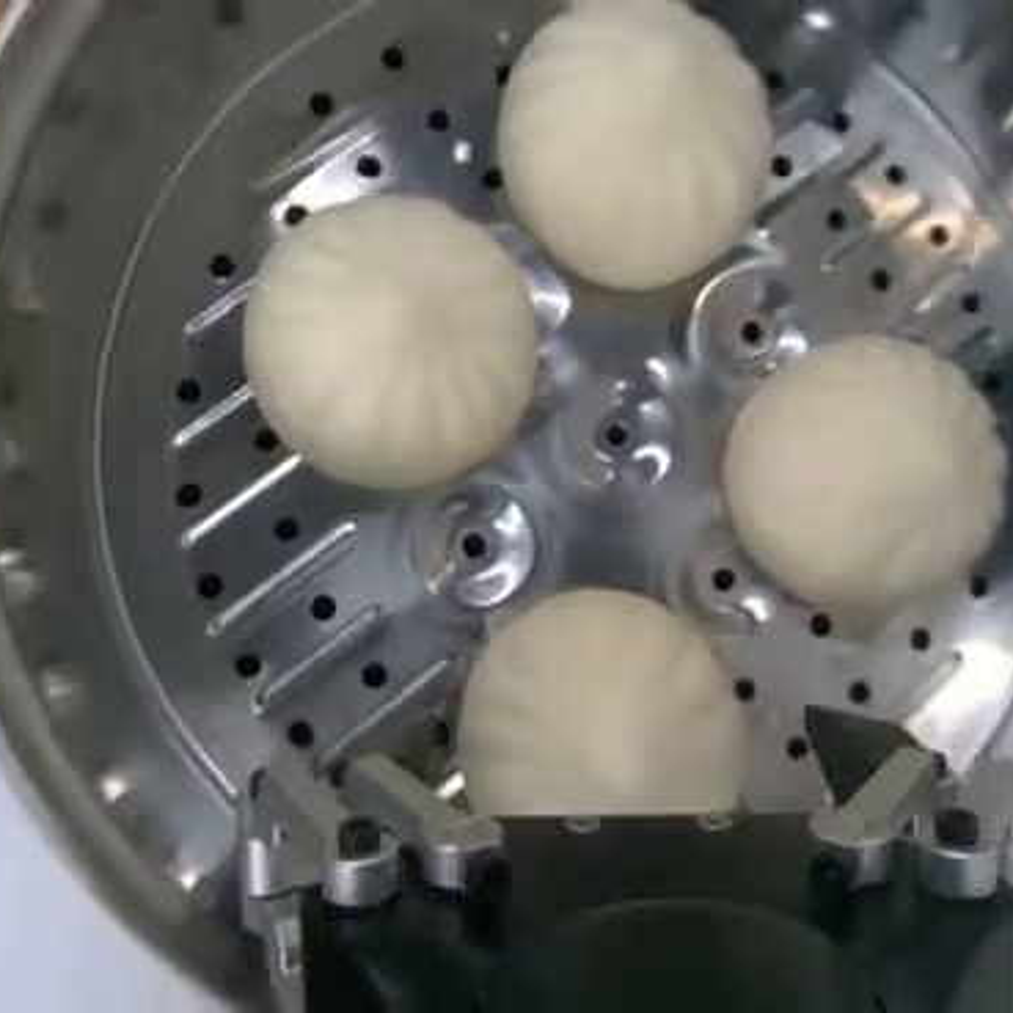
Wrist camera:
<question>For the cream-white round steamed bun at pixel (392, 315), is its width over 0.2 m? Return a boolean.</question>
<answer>false</answer>
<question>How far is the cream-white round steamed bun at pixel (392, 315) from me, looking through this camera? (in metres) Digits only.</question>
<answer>0.208</answer>
